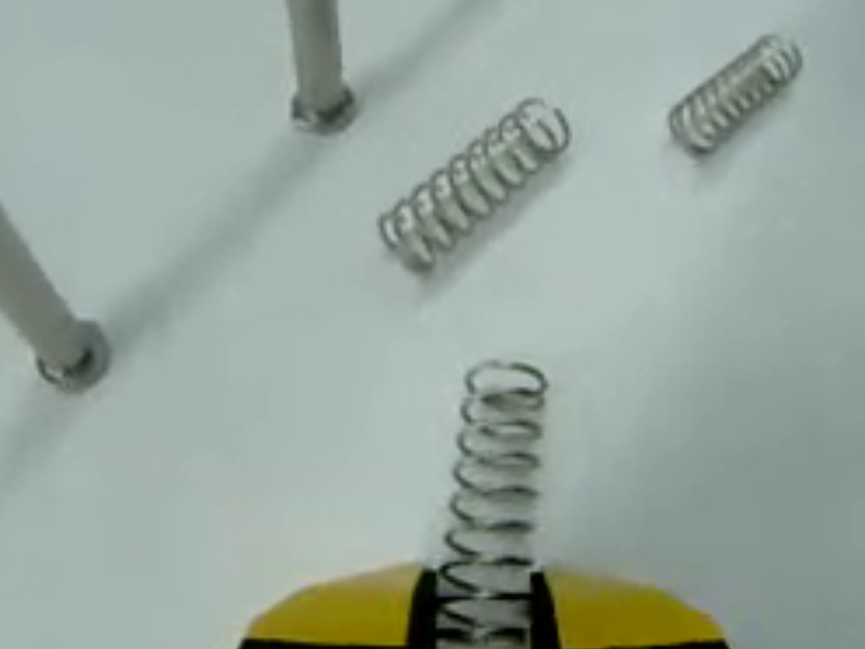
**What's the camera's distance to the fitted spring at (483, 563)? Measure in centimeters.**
12.8

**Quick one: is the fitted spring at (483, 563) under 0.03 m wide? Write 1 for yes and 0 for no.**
1

